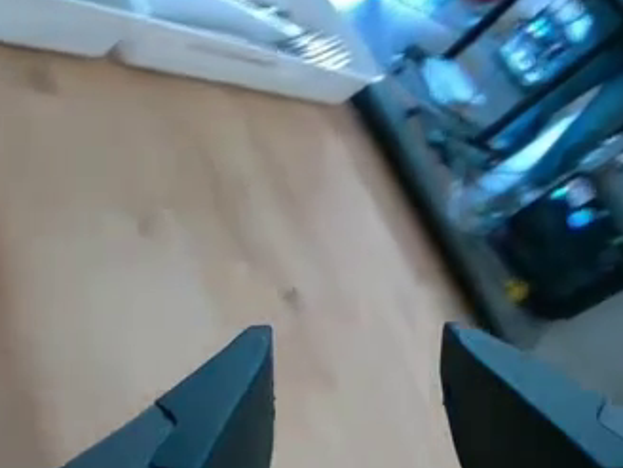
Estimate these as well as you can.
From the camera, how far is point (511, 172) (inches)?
Roughly 126.9 in.
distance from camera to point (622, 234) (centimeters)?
Roughly 248.3 cm.
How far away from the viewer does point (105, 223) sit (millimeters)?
Roughly 318 mm.
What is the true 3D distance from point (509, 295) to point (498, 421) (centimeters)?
Roughly 263.3 cm.
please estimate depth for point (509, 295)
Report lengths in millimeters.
Roughly 2577 mm.
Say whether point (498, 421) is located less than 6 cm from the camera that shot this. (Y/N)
N.
